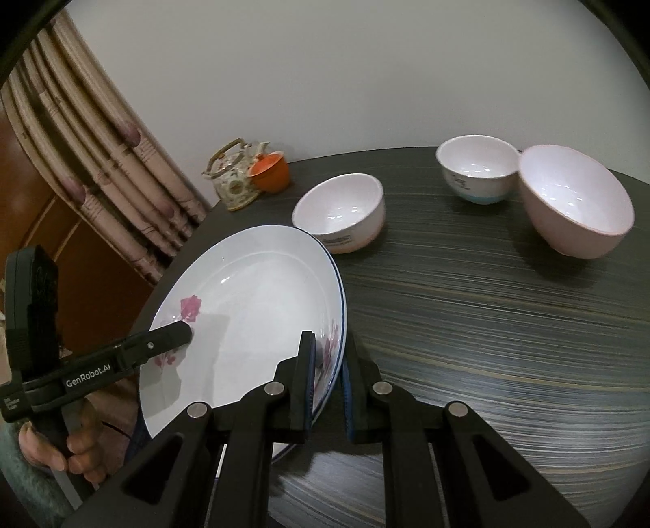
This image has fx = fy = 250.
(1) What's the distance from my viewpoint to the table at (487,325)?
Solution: 191 millimeters
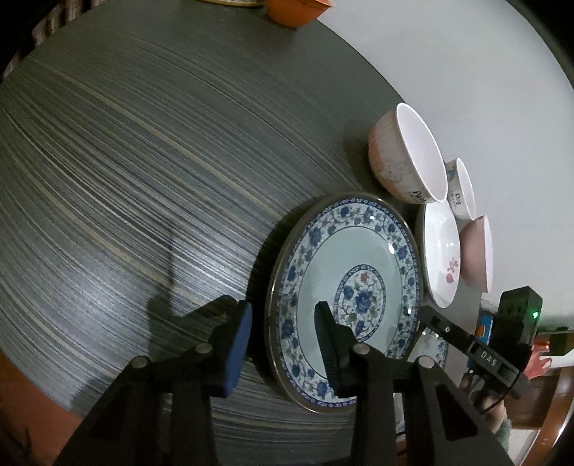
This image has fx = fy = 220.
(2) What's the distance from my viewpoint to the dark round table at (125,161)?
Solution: 113 millimeters
